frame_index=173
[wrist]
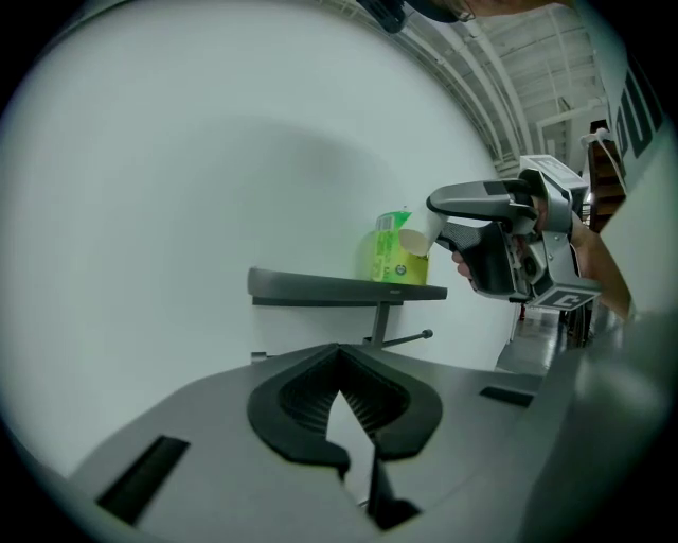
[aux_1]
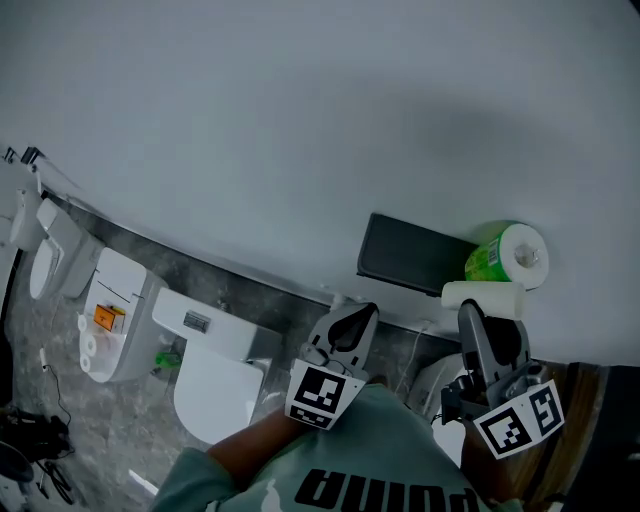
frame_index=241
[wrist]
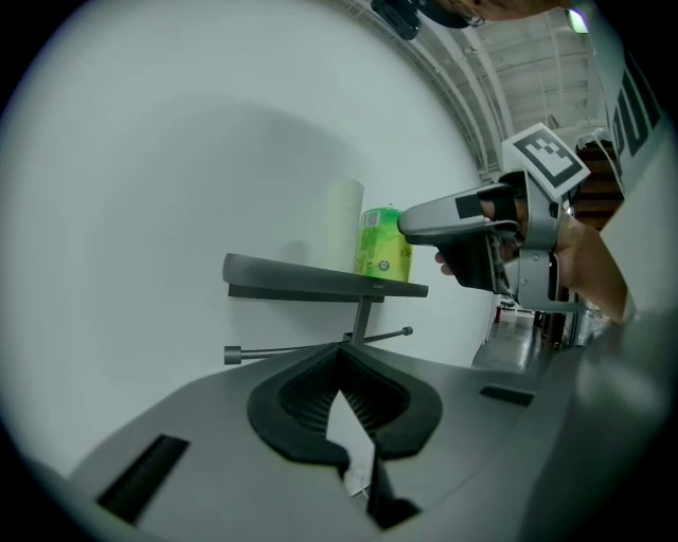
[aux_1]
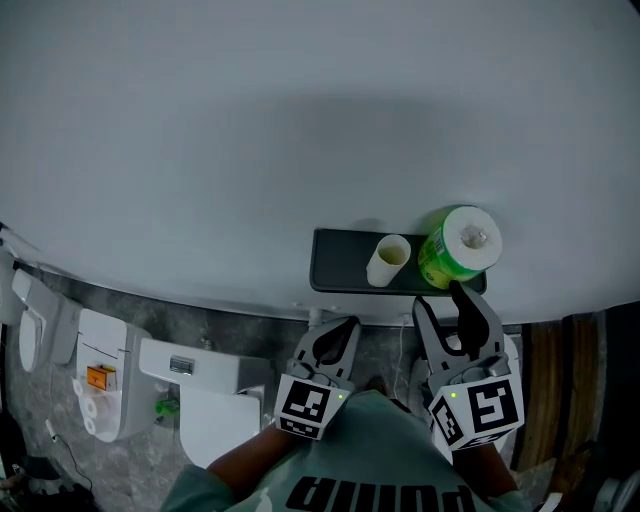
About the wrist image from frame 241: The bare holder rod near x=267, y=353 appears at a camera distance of 129 millimetres.
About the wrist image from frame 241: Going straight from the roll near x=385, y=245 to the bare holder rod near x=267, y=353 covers 187 millimetres.
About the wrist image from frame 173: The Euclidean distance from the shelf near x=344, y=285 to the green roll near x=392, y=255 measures 105 millimetres.
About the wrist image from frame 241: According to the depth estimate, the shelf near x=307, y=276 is 125 millimetres from the camera.
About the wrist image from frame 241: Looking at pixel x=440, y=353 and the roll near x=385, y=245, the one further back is pixel x=440, y=353.
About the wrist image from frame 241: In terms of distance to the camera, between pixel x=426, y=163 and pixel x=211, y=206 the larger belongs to pixel x=426, y=163.
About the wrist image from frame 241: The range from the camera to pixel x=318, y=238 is 233 millimetres.
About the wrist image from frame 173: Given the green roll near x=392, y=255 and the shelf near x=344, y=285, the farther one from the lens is the green roll.
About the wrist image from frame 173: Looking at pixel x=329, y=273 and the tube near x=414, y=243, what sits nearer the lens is the tube near x=414, y=243.
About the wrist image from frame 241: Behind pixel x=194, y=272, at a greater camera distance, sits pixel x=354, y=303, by 131 millimetres.
